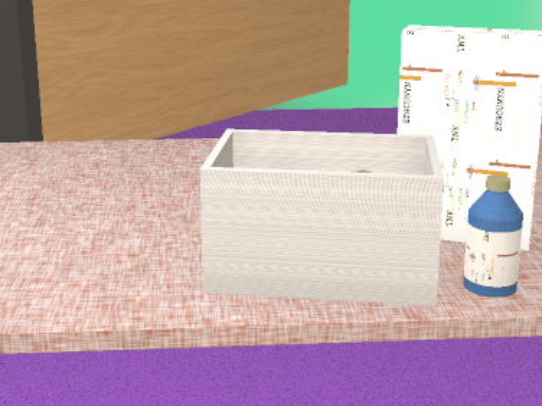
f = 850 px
Operator: I need the actual distance from the bottle @ column 493, row 241 to the box @ column 476, row 111, not the on-screen one. Give it in mm.
Robot: 220 mm
Operator: The bottle @ column 493, row 241 is how far from the camera? Give it in mm.
Robot: 1082 mm
Operator: How far is the box @ column 476, row 111 from me, looking through this camera? Give it in mm.
Robot: 1210 mm
Operator: Can you tell how far the point at column 411, row 292 is from the camera? Give it in mm.
Robot: 1081 mm
Operator: How far off is the point at column 503, row 219 from the point at column 411, row 292? Give it in mm.
Robot: 148 mm
Operator: distance from camera to the point at column 348, row 262? Give it in mm.
Robot: 1077 mm
Operator: How far back from the lens is the point at column 534, row 179? Give it in mm.
Robot: 1214 mm
Operator: Depth of the point at column 400, row 281 from the viewer? Give it in mm.
Robot: 1077 mm
